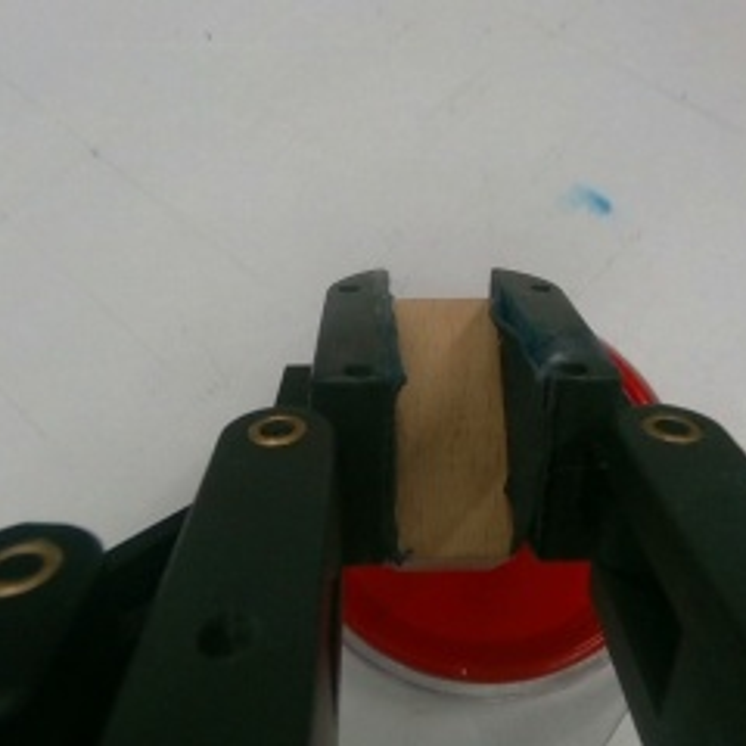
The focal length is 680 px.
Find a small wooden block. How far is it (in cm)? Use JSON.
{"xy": [452, 464], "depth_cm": 9.5}
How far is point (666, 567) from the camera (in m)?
0.065
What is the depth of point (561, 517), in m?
0.087
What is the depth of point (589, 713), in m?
0.125
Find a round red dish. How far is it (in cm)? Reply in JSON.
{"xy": [498, 626], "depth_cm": 11.9}
